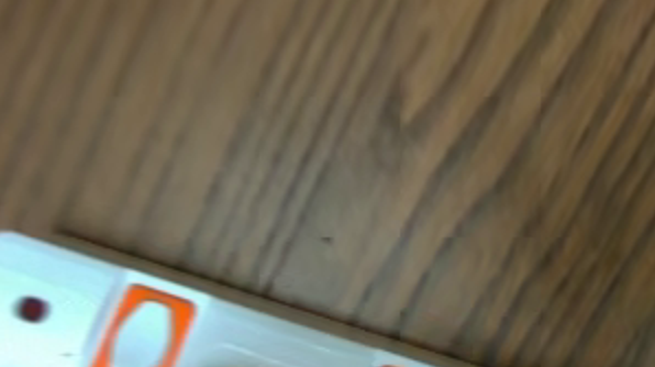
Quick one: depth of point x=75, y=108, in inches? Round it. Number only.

7

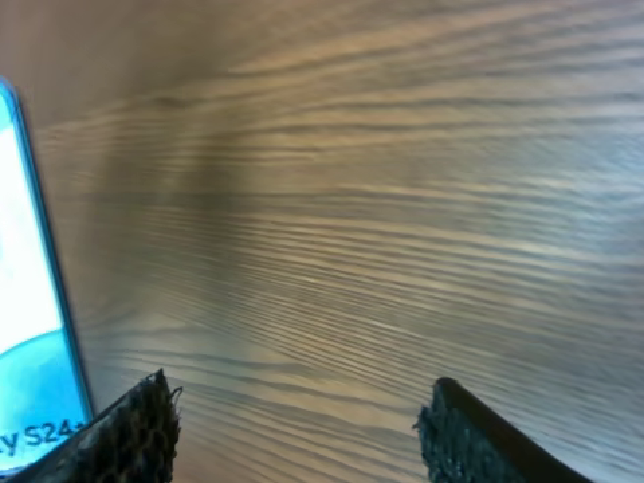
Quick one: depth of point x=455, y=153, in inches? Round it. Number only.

7

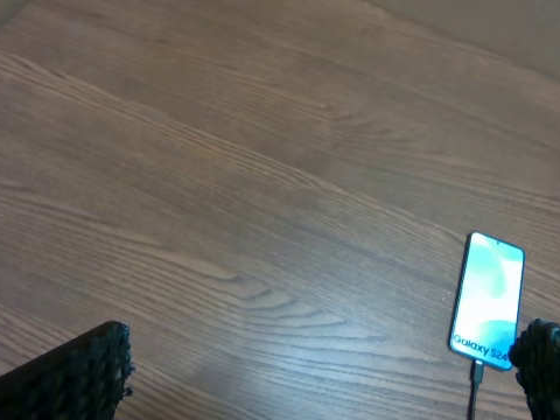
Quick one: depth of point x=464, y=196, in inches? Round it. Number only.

20

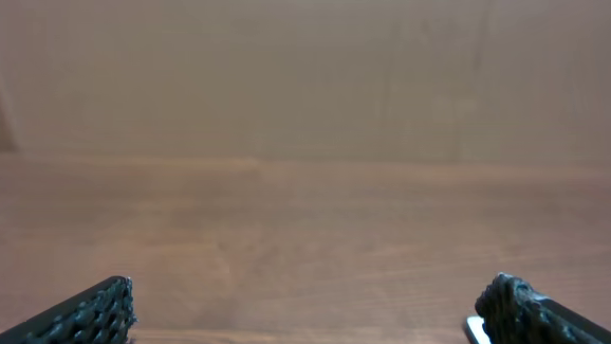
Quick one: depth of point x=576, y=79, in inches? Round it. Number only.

24

